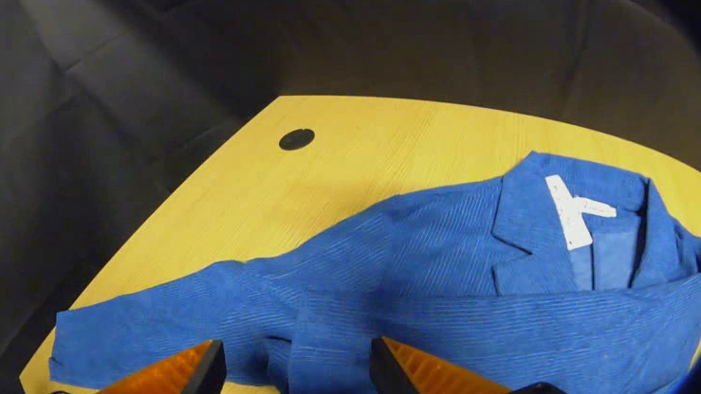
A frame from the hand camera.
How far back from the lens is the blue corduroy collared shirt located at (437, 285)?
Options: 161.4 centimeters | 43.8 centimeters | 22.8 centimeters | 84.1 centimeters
22.8 centimeters
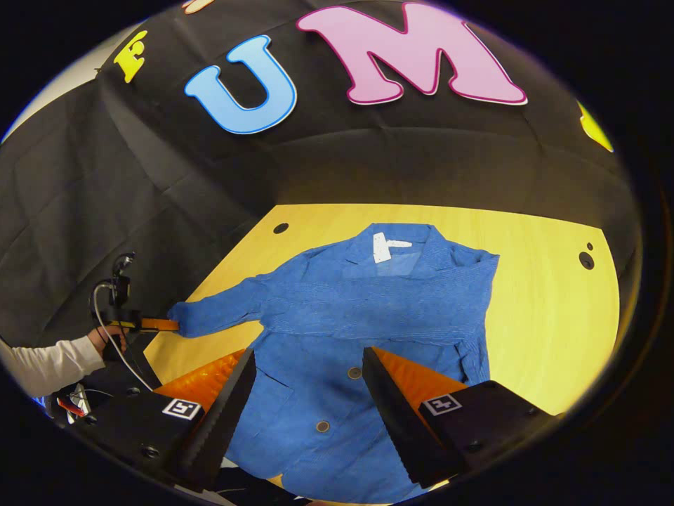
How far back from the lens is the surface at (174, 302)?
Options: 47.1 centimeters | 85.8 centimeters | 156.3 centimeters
85.8 centimeters
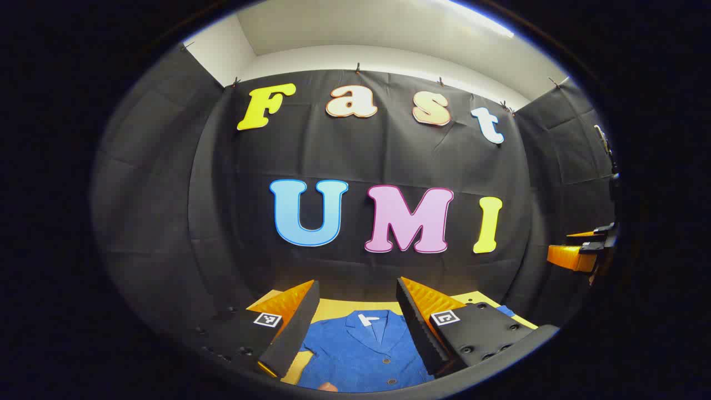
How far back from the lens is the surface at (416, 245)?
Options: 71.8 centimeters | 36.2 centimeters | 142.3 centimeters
71.8 centimeters
